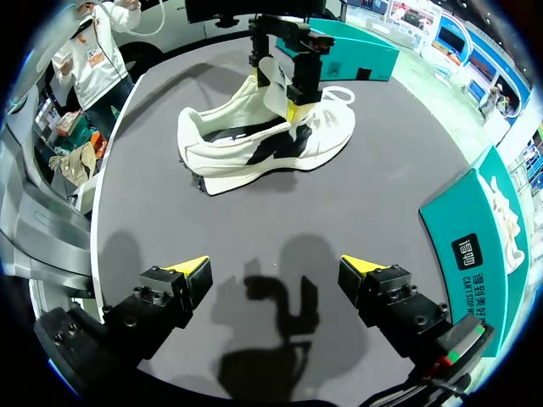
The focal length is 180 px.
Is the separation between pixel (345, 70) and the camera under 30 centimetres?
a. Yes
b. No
b

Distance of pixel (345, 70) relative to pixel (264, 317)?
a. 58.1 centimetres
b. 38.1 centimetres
a

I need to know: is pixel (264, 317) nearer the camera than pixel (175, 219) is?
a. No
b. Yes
b

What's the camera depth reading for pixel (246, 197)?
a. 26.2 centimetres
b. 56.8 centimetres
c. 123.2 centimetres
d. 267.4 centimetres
a

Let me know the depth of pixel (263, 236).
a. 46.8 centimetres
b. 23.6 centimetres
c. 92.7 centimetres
b

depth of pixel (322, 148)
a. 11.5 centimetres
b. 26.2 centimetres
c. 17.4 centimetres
b

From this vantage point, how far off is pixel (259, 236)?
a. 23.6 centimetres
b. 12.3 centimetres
a

